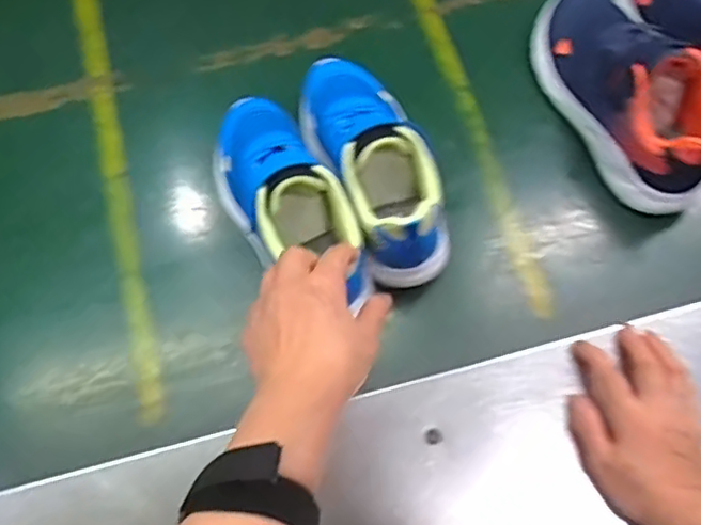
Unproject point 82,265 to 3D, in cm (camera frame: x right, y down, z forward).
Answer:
(-25.1, 0.3, 60.7)

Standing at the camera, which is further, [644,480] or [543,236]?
[543,236]

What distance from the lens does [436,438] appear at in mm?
509

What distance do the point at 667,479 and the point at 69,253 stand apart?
538 millimetres

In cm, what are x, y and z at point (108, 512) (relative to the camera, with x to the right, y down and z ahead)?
(-18.5, 19.1, 48.5)

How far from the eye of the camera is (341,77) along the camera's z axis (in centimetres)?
63.3

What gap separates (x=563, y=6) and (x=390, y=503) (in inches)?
19.64

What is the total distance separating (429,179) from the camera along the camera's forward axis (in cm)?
55.8

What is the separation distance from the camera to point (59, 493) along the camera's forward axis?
1.605ft

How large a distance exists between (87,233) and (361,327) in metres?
0.352

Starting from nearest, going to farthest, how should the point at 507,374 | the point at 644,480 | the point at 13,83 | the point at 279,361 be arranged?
the point at 279,361 → the point at 644,480 → the point at 507,374 → the point at 13,83

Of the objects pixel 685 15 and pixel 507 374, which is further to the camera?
pixel 685 15

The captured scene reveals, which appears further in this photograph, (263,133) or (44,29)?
(44,29)

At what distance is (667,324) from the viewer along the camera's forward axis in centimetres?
54.3

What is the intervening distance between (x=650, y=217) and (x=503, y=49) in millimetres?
229

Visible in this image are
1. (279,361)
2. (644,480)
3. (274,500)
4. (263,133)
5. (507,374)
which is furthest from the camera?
(263,133)

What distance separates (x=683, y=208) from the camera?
0.595 meters

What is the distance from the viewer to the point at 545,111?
0.668 m

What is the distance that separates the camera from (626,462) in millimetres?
471

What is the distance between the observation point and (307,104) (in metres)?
0.640

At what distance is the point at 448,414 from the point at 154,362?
0.840 feet

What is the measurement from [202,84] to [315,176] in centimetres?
28.3

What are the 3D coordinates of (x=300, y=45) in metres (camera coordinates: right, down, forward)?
(-0.053, -0.230, 0.706)
